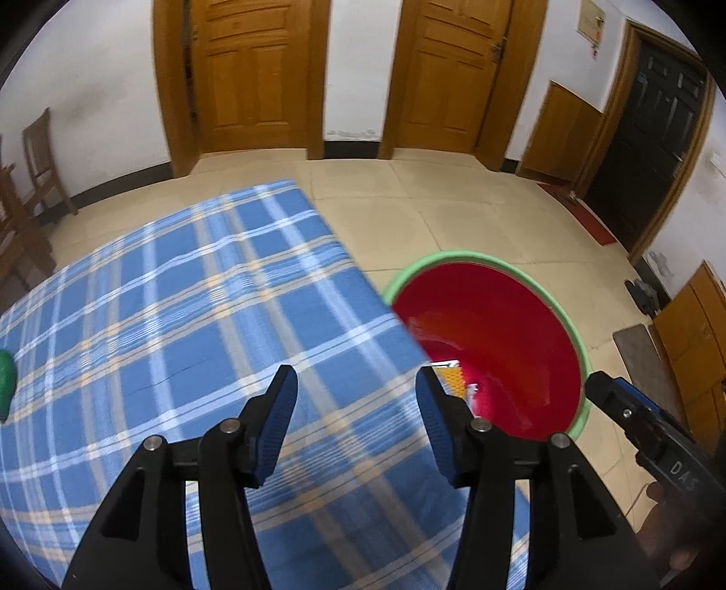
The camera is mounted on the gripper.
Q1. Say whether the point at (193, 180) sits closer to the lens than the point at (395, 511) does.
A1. no

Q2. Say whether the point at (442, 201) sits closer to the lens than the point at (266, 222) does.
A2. no

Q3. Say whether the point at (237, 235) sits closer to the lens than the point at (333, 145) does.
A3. yes

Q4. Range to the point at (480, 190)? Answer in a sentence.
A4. I'd say 1.53 meters.

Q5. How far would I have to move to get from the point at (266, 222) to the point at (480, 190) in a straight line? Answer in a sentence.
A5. They're about 1.64 meters apart.

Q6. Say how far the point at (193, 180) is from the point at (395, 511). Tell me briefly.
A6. 1.82 meters or so.

